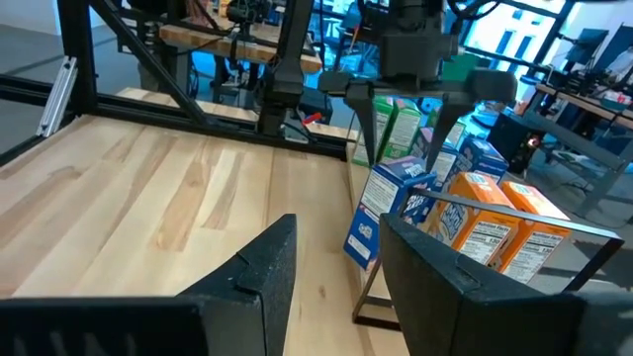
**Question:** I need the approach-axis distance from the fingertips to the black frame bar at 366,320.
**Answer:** 18 cm

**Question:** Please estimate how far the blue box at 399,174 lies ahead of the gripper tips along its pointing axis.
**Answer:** 21 cm

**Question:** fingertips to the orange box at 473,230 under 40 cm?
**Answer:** yes

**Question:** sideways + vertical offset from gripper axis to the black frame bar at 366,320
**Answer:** right 5 cm, then down 22 cm

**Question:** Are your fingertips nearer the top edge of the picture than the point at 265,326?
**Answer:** yes

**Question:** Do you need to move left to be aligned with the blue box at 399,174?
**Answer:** no

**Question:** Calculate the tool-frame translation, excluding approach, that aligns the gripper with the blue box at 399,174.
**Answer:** right 7 cm, then down 6 cm

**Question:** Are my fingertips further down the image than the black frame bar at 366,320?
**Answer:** no

